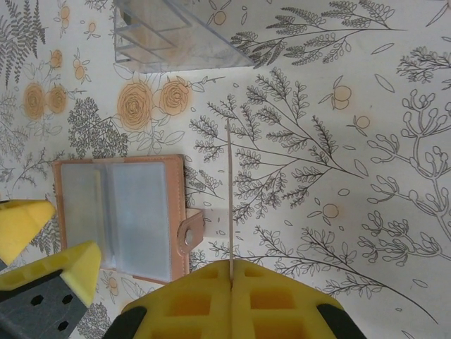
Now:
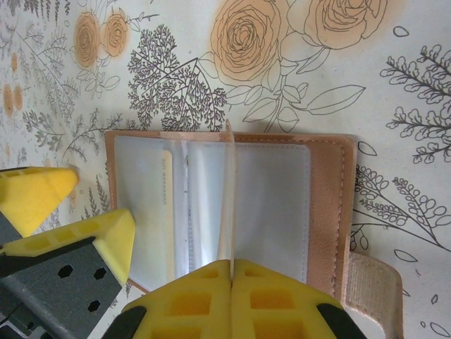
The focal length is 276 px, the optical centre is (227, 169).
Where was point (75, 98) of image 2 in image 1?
[25, 141]
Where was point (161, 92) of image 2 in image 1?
[91, 135]
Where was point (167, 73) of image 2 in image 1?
[94, 125]
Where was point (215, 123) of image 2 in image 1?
[123, 152]
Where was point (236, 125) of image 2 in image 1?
[134, 152]
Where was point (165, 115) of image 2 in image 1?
[94, 149]
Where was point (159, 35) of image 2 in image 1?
[88, 103]
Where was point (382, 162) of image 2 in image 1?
[194, 164]
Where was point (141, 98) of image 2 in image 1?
[78, 140]
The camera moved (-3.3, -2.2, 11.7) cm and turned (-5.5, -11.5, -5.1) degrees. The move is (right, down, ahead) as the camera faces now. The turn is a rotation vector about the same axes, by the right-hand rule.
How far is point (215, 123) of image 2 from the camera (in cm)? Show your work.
Same point in image 1: (123, 152)
Lens distortion: small
Corrected for the turn = (123, 152) rotated by (5.5, 11.5, 5.1) degrees = (185, 120)
Disparity in x = 185 - 215 = -30 px
Pixels from centre = 185 - 227 = -42 px
Depth = (focal length * move right - pixels from centre * move ahead) / disparity = (276 * (-3.3) - (-42) * 11.7) / (-30) = (-910.8 - (-491.4)) / (-30) = -419.4 / (-30) = 14.0 cm
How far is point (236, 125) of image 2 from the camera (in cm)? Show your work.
Same point in image 1: (134, 152)
Lens distortion: small
Corrected for the turn = (134, 152) rotated by (5.5, 11.5, 5.1) degrees = (195, 121)
Disparity in x = 195 - 236 = -41 px
Pixels from centre = 195 - 227 = -32 px
Depth = (focal length * move right - pixels from centre * move ahead) / disparity = (276 * (-3.3) - (-32) * 11.7) / (-41) = (-910.8 - (-374.4)) / (-41) = -536.4 / (-41) = 13.1 cm
